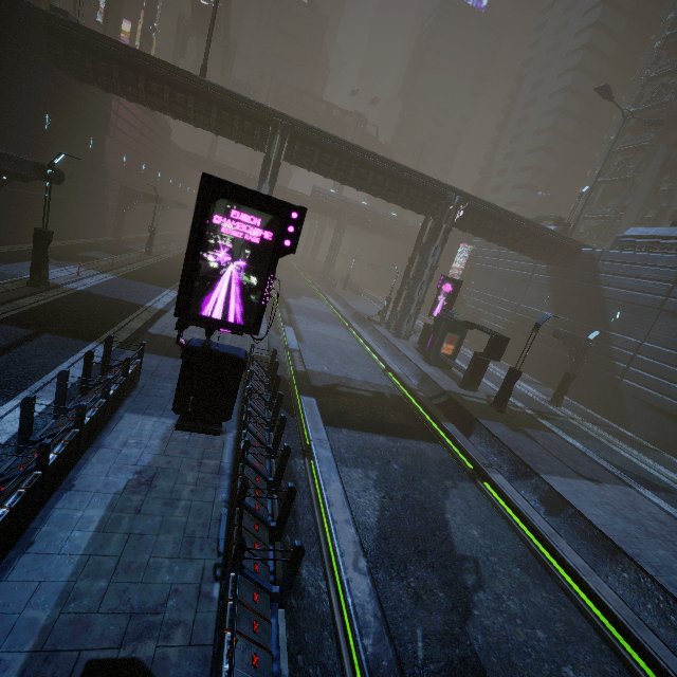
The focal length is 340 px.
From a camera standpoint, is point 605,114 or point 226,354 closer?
point 226,354

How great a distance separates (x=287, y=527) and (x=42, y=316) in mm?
11660

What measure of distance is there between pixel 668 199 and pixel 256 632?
52687 millimetres

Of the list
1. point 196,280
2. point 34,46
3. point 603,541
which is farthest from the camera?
point 34,46

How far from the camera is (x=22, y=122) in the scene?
18.2m

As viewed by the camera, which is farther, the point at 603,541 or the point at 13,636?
the point at 603,541

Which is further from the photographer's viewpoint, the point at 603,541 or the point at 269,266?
the point at 603,541

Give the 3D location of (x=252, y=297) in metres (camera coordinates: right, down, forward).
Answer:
(-2.06, -0.97, 8.09)

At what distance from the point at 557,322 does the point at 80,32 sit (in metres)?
38.4

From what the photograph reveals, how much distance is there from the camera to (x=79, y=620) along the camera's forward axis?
4.38m

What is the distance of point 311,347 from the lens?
22484 millimetres

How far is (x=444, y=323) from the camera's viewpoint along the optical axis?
22734mm

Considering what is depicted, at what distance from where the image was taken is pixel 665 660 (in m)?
7.01

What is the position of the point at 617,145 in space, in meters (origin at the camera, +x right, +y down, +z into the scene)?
(33.79, -23.40, 41.03)

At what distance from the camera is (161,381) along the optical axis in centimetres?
1051

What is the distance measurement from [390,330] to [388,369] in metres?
9.92

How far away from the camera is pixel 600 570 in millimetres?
9609

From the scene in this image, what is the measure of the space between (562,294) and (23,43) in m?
39.6

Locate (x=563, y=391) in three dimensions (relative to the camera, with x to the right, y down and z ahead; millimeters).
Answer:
(15159, 3603, 22828)

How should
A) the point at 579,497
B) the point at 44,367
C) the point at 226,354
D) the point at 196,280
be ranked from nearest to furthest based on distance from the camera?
the point at 196,280
the point at 226,354
the point at 44,367
the point at 579,497

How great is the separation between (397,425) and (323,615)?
9485mm

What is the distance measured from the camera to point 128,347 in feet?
39.2

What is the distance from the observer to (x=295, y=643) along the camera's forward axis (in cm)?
537
